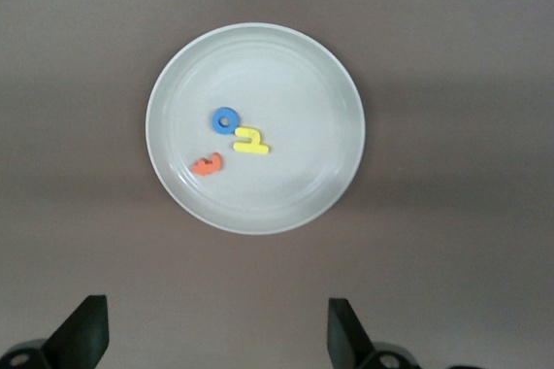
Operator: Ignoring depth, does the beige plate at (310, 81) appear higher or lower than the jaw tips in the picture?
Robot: Higher.
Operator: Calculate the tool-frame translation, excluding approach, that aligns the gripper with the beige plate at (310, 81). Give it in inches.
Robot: Right by 2.8 inches, up by 4.6 inches.
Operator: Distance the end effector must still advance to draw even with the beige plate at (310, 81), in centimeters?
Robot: 18.5 centimeters.
